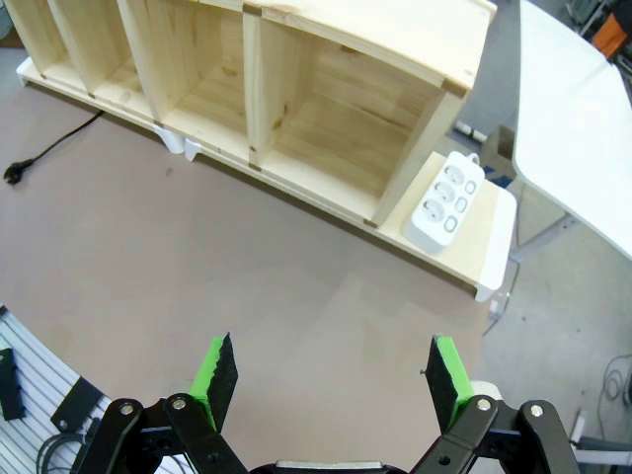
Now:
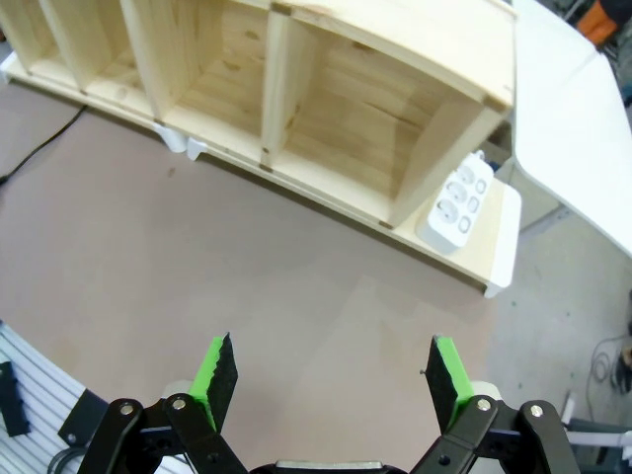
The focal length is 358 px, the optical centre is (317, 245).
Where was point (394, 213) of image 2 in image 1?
[378, 211]
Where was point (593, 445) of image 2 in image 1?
[604, 464]
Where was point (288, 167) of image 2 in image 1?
[276, 166]
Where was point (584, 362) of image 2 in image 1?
[595, 380]
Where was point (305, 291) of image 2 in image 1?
[290, 288]
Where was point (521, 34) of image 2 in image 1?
[527, 43]
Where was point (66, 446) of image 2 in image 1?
[57, 432]
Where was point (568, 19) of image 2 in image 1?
[583, 34]
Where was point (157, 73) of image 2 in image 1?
[155, 77]
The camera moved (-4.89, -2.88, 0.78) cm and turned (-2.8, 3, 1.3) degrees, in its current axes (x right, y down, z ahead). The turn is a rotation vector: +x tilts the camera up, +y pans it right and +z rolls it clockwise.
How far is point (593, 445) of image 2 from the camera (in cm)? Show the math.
Match in image 1: (604, 464)
Lens distortion: too large to triangulate
Depth by eye: about 119.7 cm
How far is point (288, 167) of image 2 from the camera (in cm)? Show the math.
Match in image 1: (276, 166)
Lens distortion: small
With the camera's turn undone = (276, 166) rotated by (2.8, -3, -1.3) degrees = (254, 148)
Shift in x = 254 - 288 = -34 px
Pixels from centre = 254 - 317 = -63 px
Depth = (focal length * move right - pixels from centre * move ahead) / shift = (358 * (-4.89) - (-63) * 0.78) / (-34) = (-1750.62 - (-49.14)) / (-34) = -1701.48 / (-34) = 50.0 cm
